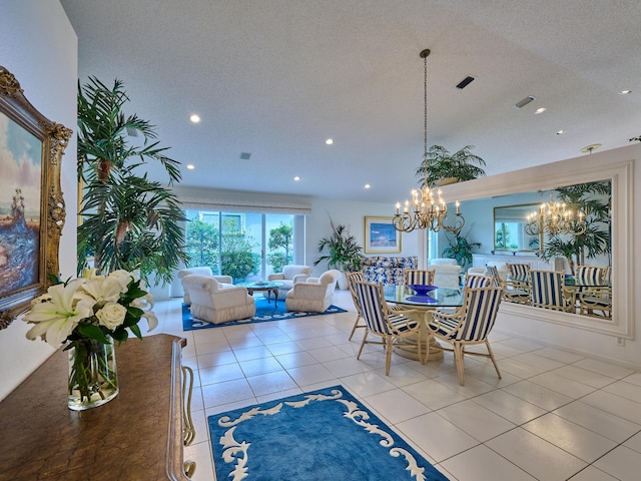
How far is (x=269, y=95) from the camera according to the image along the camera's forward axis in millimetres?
3875

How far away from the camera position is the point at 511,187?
4117mm

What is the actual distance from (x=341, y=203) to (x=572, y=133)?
5.37m

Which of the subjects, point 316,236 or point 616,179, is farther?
point 316,236

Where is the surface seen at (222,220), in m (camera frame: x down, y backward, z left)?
(-0.51, -7.46, 2.57)

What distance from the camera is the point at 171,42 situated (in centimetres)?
283

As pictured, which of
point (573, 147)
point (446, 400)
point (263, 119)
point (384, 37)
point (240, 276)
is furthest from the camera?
point (240, 276)

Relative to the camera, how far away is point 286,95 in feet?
12.8

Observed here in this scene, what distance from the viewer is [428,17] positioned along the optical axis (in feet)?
8.71

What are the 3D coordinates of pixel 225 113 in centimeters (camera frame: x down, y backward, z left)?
(-187, -419, 140)

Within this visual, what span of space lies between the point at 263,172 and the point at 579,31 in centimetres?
517

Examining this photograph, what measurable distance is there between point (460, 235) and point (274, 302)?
13.5 ft

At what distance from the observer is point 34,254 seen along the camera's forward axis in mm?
1241

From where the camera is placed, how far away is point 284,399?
8.10 ft

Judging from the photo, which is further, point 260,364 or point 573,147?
point 573,147

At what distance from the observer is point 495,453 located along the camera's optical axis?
5.97 feet

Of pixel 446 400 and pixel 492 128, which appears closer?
pixel 446 400

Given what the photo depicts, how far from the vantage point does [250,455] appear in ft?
5.96

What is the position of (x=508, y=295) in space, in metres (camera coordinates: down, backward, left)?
(0.81, -4.20, -2.78)

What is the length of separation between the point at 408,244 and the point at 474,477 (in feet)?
27.2

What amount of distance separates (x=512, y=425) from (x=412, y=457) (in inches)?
35.2

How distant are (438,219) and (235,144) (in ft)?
12.1

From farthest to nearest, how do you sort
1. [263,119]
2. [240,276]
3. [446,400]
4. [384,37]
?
[240,276] → [263,119] → [384,37] → [446,400]
